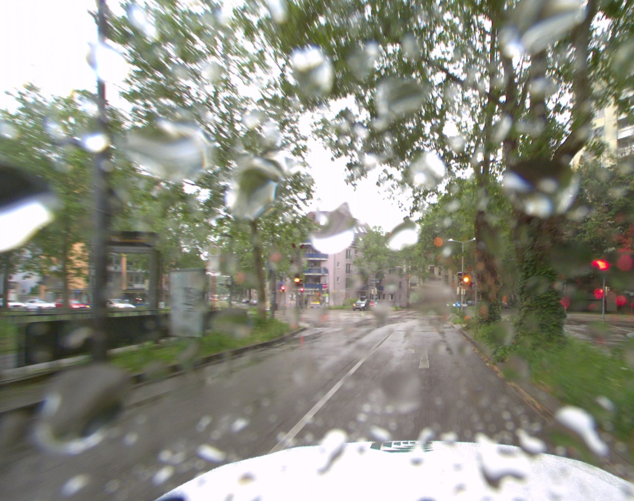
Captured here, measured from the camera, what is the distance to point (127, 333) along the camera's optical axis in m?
10.3

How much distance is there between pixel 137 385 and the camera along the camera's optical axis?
7690 millimetres

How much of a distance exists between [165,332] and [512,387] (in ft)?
32.2

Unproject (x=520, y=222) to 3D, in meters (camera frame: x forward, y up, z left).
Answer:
(8.81, 0.74, -5.13)

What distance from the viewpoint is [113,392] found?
7.24 metres

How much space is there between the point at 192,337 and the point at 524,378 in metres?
8.56

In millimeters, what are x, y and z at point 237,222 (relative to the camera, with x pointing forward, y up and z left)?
(21102, 1313, 3809)

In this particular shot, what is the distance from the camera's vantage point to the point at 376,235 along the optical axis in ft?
227

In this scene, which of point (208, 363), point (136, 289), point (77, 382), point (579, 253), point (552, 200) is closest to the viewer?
point (77, 382)

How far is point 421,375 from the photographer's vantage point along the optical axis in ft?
23.6

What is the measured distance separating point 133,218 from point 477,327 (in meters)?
27.7

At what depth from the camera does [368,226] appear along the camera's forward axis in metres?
70.4

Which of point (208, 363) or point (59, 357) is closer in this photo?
point (59, 357)

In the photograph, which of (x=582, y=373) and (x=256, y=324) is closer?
(x=582, y=373)

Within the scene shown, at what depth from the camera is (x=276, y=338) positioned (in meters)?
14.4

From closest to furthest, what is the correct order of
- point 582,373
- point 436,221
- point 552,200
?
point 582,373 < point 552,200 < point 436,221

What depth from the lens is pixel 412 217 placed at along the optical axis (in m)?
17.5

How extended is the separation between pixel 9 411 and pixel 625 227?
160 feet

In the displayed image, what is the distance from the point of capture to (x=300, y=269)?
78.2 ft

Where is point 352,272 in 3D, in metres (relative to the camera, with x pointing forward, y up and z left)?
(73.54, -4.19, -7.40)

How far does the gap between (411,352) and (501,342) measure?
9.01ft

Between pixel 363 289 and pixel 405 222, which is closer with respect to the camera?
pixel 405 222

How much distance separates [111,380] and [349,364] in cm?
468
